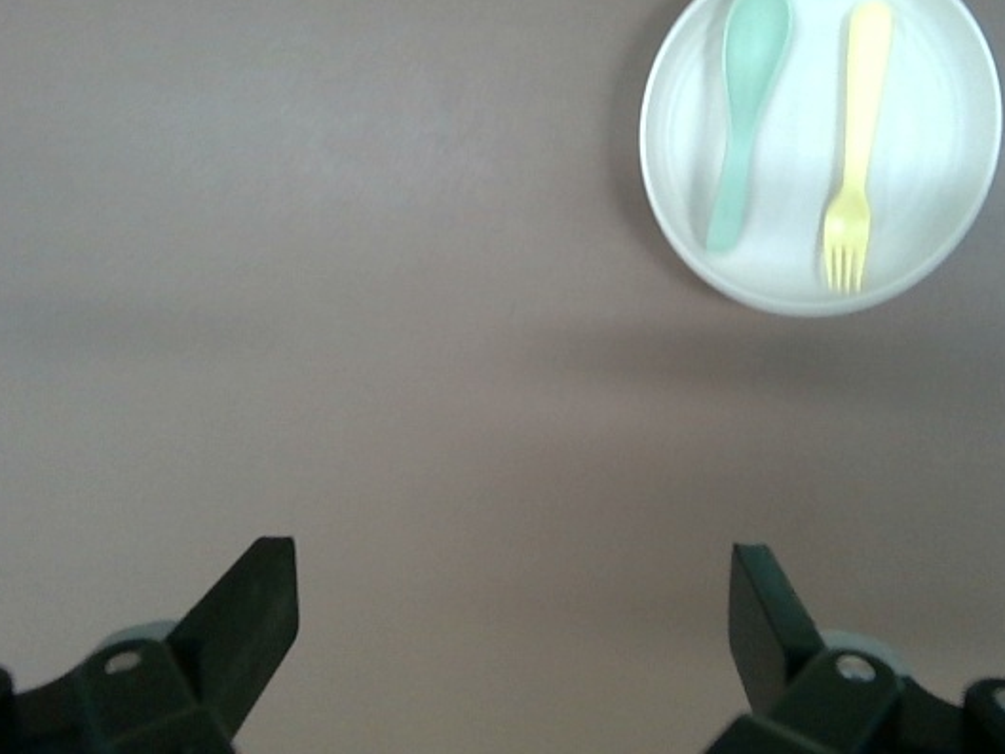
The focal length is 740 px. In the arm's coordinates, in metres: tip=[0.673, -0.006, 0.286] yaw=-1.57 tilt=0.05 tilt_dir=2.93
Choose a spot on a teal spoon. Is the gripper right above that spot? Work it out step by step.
Teal spoon: at (758, 18)
Going straight down, the gripper lands at: (549, 342)
Offset right in the image ≈ 0.120 m
Offset up in the image ≈ 0.183 m
Image right, in the arm's axes = (cos(yaw), sin(yaw)) = (cos(-1.57), sin(-1.57)) = (0.001, -1.000)
Image up, in the arm's axes = (-sin(yaw), cos(yaw)) = (1.000, 0.001)
Move = offset right × image right + offset up × image up = 0.120 × (0.001, -1.000) + 0.183 × (1.000, 0.001) = (0.183, -0.120) m
Target = tip + move = (0.673, -0.006) + (0.183, -0.120) = (0.856, -0.126) m
Length of the move = √(0.183² + (-0.120)²) = 0.219 m
Lined up (within 0.02 m)? 0.219 ≥ 0.02, so no
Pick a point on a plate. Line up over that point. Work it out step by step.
Plate: at (941, 107)
Going straight down, the gripper lands at: (549, 342)
Offset right in the image ≈ 0.230 m
Offset up in the image ≈ 0.136 m
Image right, in the arm's axes = (cos(yaw), sin(yaw)) = (cos(-1.57), sin(-1.57)) = (0.001, -1.000)
Image up, in the arm's axes = (-sin(yaw), cos(yaw)) = (1.000, 0.001)
Move = offset right × image right + offset up × image up = 0.230 × (0.001, -1.000) + 0.136 × (1.000, 0.001) = (0.136, -0.230) m
Target = tip + move = (0.673, -0.006) + (0.136, -0.230) = (0.809, -0.236) m
Length of the move = √(0.136² + (-0.230)²) = 0.267 m
Lined up before moving (within 0.02 m)? 0.267 ≥ 0.02, so no
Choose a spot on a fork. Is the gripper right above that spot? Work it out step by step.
Fork: at (848, 217)
Going straight down, the gripper lands at: (549, 342)
Offset right in the image ≈ 0.177 m
Offset up in the image ≈ 0.073 m
Image right, in the arm's axes = (cos(yaw), sin(yaw)) = (cos(-1.57), sin(-1.57)) = (0.001, -1.000)
Image up, in the arm's axes = (-sin(yaw), cos(yaw)) = (1.000, 0.001)
Move = offset right × image right + offset up × image up = 0.177 × (0.001, -1.000) + 0.073 × (1.000, 0.001) = (0.073, -0.177) m
Target = tip + move = (0.673, -0.006) + (0.073, -0.177) = (0.746, -0.183) m
Length of the move = √(0.073² + (-0.177)²) = 0.191 m
Lined up (within 0.02 m)? 0.191 ≥ 0.02, so no
